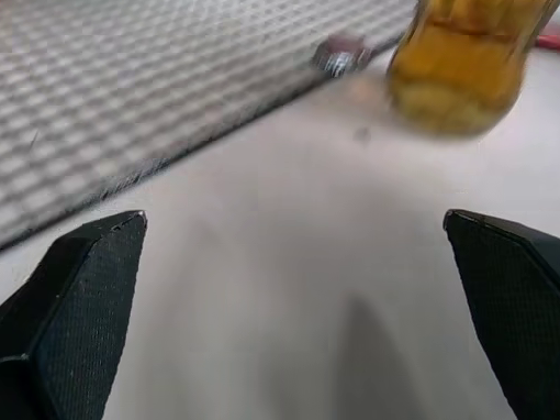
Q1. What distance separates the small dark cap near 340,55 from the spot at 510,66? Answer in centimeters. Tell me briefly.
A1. Around 7.7 cm.

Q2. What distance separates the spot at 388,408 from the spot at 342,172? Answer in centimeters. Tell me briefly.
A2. Around 8.2 cm.

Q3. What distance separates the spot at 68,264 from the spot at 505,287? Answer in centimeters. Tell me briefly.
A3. Around 7.6 cm.

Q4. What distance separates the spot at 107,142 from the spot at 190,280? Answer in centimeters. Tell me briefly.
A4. Around 7.2 cm.

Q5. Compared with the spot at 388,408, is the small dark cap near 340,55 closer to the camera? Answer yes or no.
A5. no

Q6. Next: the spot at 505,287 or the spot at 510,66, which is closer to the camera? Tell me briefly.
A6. The spot at 505,287, it seems.

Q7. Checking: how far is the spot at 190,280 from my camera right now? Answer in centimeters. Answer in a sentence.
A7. It's about 11.9 cm away.

